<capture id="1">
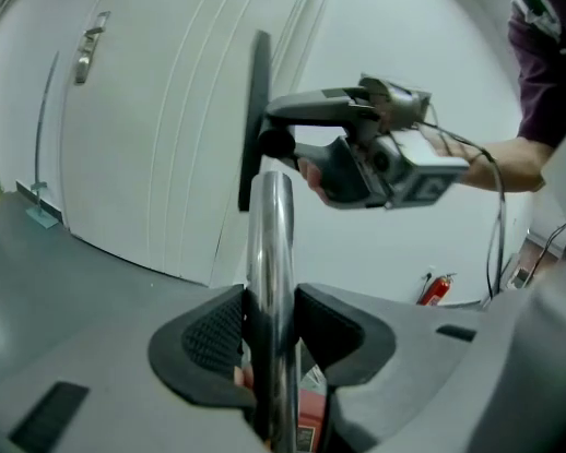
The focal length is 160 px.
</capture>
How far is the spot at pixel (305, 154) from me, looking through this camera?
202 millimetres

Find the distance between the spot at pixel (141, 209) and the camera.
525 millimetres

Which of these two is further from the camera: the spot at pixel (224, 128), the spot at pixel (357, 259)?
the spot at pixel (357, 259)

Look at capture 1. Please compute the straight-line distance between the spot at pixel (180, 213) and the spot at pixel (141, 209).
177 millimetres

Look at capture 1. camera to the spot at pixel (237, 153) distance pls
500 millimetres

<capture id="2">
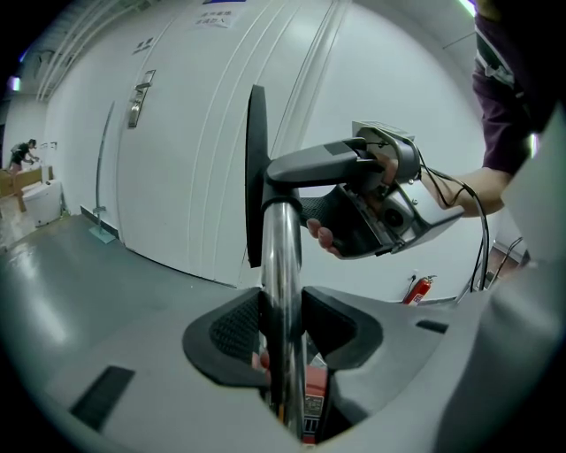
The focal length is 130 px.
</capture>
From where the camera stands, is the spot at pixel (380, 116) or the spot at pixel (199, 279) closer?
the spot at pixel (380, 116)

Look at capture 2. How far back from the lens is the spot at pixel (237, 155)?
495 millimetres

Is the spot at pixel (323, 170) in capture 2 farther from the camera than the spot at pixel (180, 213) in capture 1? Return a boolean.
false

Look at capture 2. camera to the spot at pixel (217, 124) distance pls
439 millimetres

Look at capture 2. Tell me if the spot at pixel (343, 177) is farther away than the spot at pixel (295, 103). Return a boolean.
false

